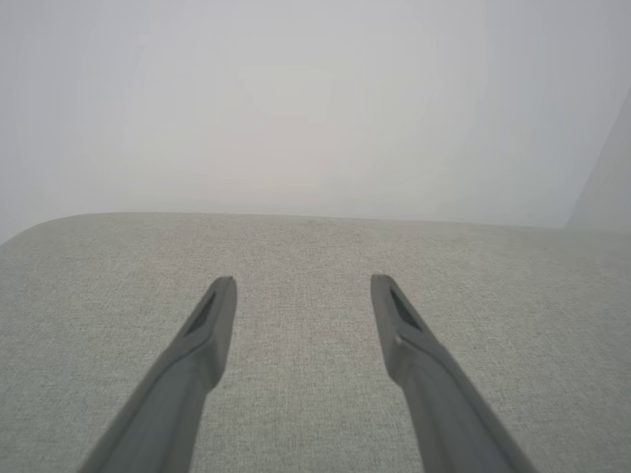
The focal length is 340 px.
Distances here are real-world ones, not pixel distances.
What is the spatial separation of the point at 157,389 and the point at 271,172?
0.602m

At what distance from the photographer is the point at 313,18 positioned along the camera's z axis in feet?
1.736

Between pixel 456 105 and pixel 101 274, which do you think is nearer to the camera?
pixel 101 274

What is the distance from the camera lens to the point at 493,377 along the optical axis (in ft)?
0.837

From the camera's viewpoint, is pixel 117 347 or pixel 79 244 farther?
pixel 79 244

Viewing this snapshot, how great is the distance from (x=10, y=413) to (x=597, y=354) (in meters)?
0.439

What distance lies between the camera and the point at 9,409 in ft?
0.678

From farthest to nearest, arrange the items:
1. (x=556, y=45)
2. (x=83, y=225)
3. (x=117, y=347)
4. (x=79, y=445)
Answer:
(x=556, y=45) → (x=83, y=225) → (x=117, y=347) → (x=79, y=445)

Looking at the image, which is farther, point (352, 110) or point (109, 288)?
point (352, 110)

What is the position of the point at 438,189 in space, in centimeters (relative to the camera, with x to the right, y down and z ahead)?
(25.5, -9.8, 70.3)

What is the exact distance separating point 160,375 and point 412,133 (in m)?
0.653

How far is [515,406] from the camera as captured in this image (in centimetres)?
23.7

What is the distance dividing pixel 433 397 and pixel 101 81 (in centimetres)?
67.3

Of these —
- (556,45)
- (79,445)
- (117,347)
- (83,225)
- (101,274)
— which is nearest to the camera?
(79,445)

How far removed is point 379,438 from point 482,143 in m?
0.624

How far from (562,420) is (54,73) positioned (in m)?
0.777

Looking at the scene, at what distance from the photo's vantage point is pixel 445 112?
24.83 inches

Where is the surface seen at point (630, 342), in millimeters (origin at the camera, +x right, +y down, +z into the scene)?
(282, 95, 297)

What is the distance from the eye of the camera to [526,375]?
0.258 metres

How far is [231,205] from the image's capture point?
0.663 m

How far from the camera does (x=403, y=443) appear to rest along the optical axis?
0.211 meters

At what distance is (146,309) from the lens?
293 millimetres

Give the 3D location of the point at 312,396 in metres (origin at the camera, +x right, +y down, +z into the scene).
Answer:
(-0.002, 0.108, 0.230)
